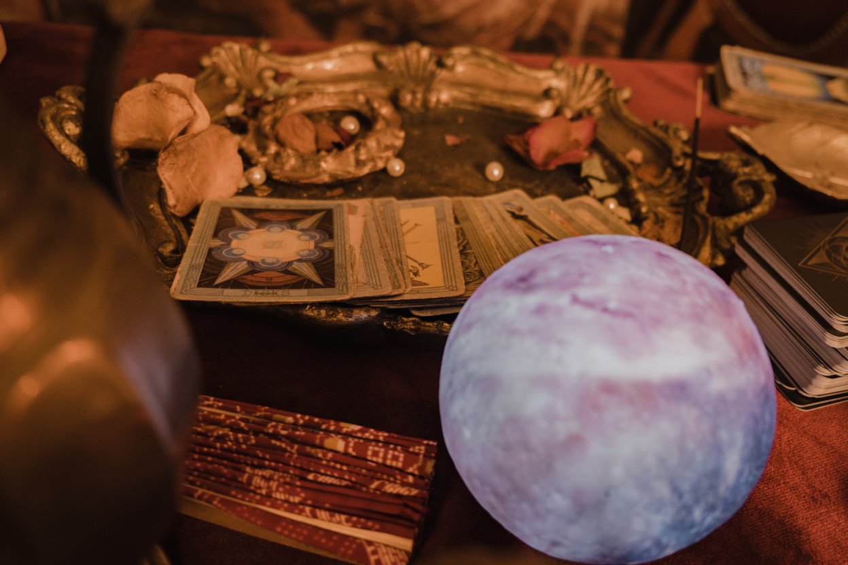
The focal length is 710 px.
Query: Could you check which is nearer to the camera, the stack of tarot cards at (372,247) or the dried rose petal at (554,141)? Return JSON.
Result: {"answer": "stack of tarot cards"}
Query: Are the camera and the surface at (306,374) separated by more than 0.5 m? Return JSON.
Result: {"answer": false}
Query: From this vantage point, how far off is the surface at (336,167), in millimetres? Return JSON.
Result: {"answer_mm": 335}
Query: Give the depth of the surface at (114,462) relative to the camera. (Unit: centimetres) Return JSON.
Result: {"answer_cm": 15}
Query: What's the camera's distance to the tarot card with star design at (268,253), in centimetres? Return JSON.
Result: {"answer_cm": 29}
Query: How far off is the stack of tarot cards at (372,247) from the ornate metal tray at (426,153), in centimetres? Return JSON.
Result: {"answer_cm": 8}
